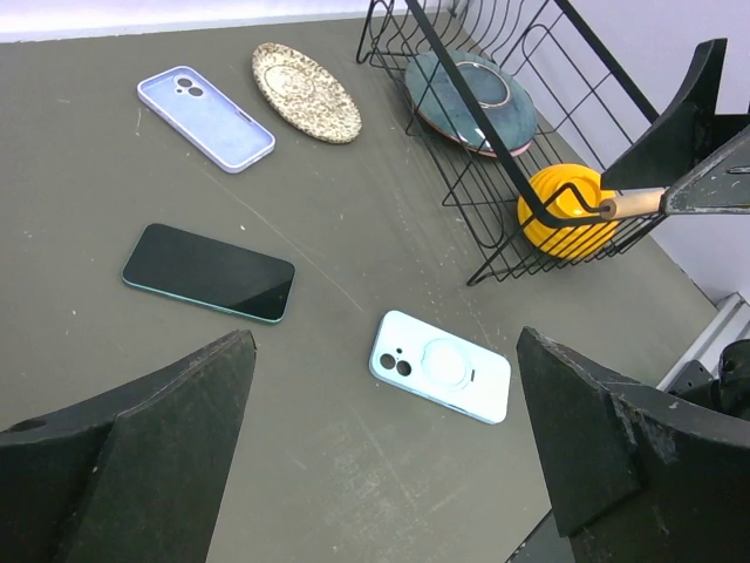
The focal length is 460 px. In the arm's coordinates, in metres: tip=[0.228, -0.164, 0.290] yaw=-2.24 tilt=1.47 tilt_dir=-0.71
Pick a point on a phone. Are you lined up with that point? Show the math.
Phone: pixel (178, 264)
Spot straight below the gripper: (270, 485)
Error right in the image ≈ -0.112 m
Error up in the image ≈ 0.180 m
Image right, in the arm's axes = (cos(yaw), sin(yaw)) = (cos(-2.24), sin(-2.24)) = (-0.620, -0.784)
Image up, in the arm's axes = (-sin(yaw), cos(yaw)) = (0.784, -0.620)
Move = error right × image right + error up × image up = -0.112 × (-0.620, -0.784) + 0.180 × (0.784, -0.620) = (0.211, -0.024) m
New position = tip + move = (0.228, -0.164) + (0.211, -0.024) = (0.439, -0.188) m
Distance to move = √(0.211² + (-0.024)²) = 0.212 m
Lined up (within 0.02 m)? 0.212 ≥ 0.02, so no
